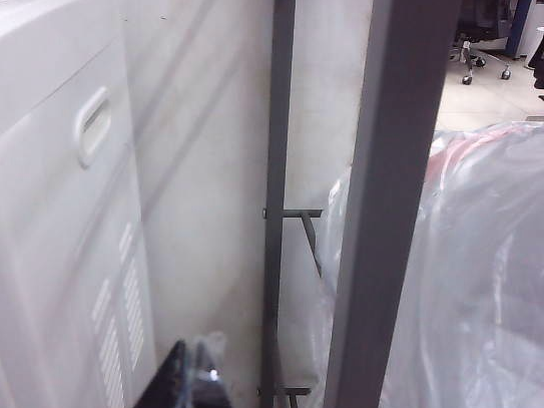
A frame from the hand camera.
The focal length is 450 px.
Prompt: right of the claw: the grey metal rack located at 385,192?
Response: yep

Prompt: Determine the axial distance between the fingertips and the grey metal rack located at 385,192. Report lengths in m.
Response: 0.064 metres more.

